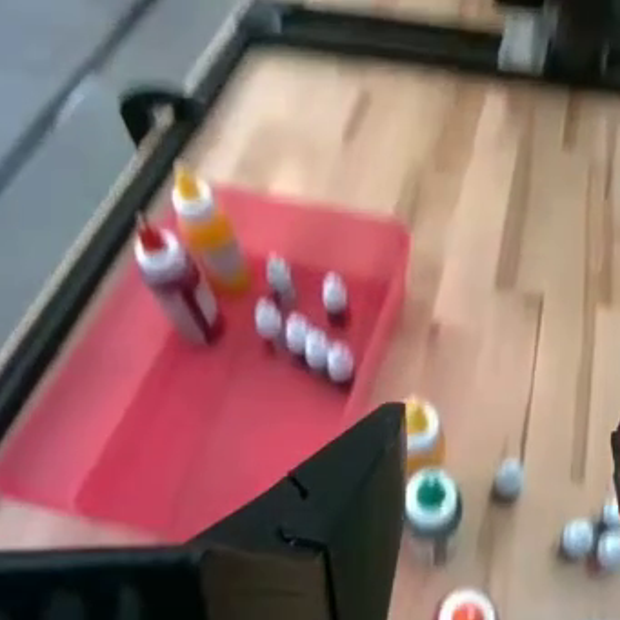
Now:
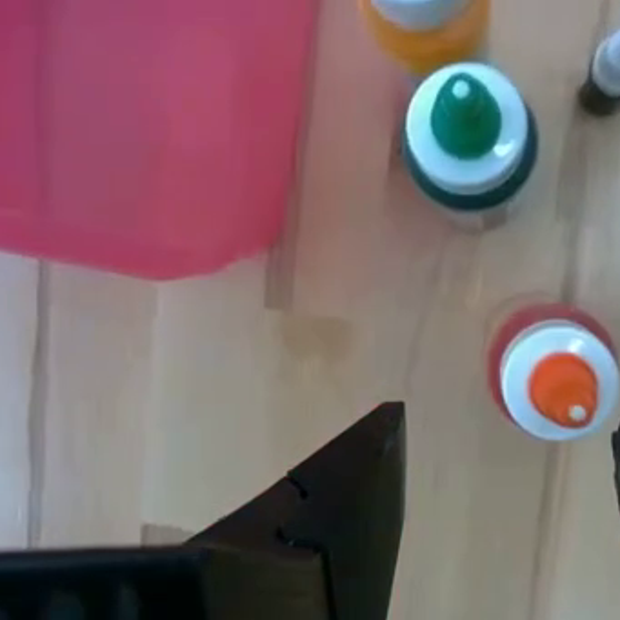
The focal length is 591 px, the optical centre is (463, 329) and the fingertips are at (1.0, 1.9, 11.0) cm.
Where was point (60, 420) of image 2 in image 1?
out of view
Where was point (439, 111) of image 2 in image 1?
[421, 487]
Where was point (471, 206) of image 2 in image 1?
[430, 534]
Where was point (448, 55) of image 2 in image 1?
[424, 464]
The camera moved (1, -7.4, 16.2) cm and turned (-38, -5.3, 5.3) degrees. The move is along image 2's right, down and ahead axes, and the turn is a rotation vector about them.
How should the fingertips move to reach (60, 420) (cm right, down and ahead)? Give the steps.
Match in image 1: out of view, so can't triangulate
Depth by eye ≈ 24.2 cm
Right of the camera ≈ -16.7 cm
Down from the camera ≈ 3.8 cm
Offset = (right, down, depth) − fingertips = (-16.7, 3.8, 24.2) − (1.0, 1.9, 11.0) = (-17.7, 1.9, 13.2) cm
Between the fingers? no
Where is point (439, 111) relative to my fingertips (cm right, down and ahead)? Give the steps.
Match in image 1: (421, 487)
Lens distortion: small
Without the rotation = (421, 487) rotated by (38, 5.3, -5.3) degrees = (473, 79)
Shift in x = 473 − 439 = 34 px
Pixels from centre = 473 − 463 = 10 px
Depth = (focal length × move right − pixels from centre × move ahead) ÷ shift = (591 × 1 − 10 × 16.2) ÷ 34 = (591 − 162) ÷ 34 = 429 ÷ 34 = 12.6 cm
Right of the camera = (x − centre x) × depth ÷ focal length = (439 − 463) × 12.6 ÷ 591 = -0.5 cm
Down from the camera = (y − centre y) × depth ÷ focal length = (111 − 329) × 12.6 ÷ 591 = -4.6 cm
Offset = (right, down, depth) − fingertips = (-0.5, -4.6, 12.6) − (1.0, 1.9, 11.0) = (-1.5, -6.5, 1.6) cm
Between the fingers? no
